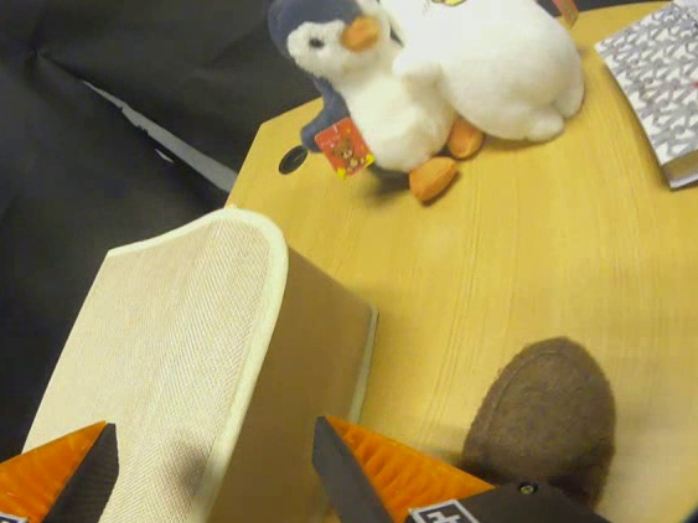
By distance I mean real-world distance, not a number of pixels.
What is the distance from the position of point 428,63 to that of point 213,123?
2.239 feet

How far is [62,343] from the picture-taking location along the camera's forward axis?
2.259 ft

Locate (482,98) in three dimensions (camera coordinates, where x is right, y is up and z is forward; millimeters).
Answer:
(124, 152, 309)

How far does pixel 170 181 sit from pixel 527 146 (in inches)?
32.18

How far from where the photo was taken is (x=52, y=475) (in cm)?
7.7

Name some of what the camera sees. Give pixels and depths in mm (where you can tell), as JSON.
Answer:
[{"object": "patterned book", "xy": [693, 87]}, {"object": "white plush duck", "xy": [502, 50], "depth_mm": 269}, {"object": "brown fuzzy shoe", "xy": [544, 415]}, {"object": "penguin plush", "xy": [365, 81], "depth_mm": 321}, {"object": "cream fabric storage box", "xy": [203, 384]}]

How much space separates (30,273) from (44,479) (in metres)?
0.803

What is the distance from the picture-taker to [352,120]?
351 mm

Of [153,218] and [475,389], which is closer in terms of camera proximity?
[475,389]

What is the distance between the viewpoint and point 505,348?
0.276m

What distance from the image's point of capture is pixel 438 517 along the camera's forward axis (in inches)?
2.97

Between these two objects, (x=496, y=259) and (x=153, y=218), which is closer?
(x=496, y=259)

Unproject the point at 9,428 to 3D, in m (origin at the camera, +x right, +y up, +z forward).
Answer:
(-0.686, -0.429, 0.572)

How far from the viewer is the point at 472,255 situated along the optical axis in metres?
0.334

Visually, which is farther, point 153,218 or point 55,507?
point 153,218

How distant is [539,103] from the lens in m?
0.306

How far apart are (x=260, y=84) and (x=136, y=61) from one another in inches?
11.20

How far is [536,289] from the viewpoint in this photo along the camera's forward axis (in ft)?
0.930
